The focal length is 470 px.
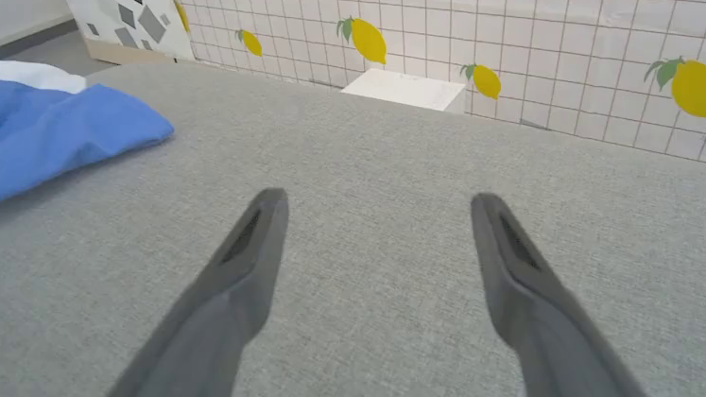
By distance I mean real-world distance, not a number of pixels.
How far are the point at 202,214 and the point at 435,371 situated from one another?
0.551ft

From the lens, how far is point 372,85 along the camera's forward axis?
922 mm

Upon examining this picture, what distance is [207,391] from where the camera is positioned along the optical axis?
0.07 meters

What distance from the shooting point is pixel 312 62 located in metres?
1.08

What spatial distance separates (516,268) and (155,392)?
6.1 centimetres

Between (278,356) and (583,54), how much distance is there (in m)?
0.74

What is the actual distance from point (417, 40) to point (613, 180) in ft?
2.23

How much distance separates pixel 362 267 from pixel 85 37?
171.0cm

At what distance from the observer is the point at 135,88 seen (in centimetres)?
47.7

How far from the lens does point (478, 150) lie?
12.79 inches

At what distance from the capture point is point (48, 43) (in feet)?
5.99

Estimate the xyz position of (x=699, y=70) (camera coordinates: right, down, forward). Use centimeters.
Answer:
(52.0, -19.1, 66.5)

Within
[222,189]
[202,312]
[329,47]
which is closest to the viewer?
[202,312]

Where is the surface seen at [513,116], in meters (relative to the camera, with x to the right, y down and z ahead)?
(0.302, -0.153, 0.862)

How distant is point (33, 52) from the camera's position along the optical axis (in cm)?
177.1

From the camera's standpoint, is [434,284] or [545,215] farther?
[545,215]

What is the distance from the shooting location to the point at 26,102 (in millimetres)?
354

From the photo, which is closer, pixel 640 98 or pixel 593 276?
pixel 593 276

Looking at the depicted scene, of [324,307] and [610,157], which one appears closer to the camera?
[324,307]

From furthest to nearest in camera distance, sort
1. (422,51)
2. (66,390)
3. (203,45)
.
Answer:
1. (203,45)
2. (422,51)
3. (66,390)

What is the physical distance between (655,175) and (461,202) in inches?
5.06

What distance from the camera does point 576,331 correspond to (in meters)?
0.07

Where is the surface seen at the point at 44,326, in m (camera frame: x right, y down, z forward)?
(-0.151, 0.063, 0.233)
